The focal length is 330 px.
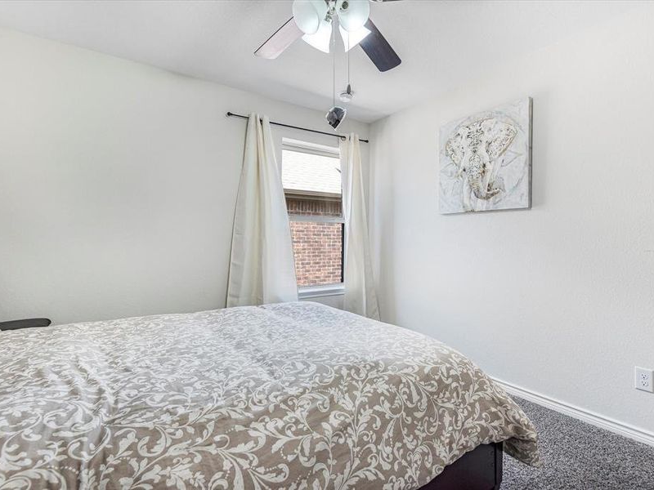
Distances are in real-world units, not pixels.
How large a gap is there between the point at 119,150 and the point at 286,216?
1255 millimetres

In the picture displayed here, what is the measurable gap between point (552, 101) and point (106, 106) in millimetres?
2887

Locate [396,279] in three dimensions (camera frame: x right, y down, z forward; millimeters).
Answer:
(673, 335, 3208)

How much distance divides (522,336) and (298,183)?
2.21 metres

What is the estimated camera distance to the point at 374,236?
11.3 ft

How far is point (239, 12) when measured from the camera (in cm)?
183

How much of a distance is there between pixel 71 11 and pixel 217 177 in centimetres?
121

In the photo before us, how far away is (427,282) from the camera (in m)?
2.90

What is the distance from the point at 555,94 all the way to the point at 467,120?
59cm

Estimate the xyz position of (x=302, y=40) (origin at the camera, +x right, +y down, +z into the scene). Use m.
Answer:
(-0.15, -1.26, 2.06)

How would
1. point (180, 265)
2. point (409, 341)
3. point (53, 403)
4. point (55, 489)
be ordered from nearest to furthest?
1. point (55, 489)
2. point (53, 403)
3. point (409, 341)
4. point (180, 265)

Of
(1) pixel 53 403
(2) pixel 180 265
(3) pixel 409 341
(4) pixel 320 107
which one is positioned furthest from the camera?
(4) pixel 320 107

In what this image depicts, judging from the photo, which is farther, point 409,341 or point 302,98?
point 302,98

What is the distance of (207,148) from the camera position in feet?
8.58

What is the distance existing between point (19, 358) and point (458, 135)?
279cm

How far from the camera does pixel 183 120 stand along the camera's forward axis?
2.52 meters

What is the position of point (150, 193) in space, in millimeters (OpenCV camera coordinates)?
(-1244, -366, 2399)

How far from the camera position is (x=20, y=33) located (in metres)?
2.04

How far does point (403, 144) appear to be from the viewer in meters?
3.13

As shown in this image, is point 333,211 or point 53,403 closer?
point 53,403

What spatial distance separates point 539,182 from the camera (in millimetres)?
2129

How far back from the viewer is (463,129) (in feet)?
8.33

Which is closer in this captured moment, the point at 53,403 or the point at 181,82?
the point at 53,403
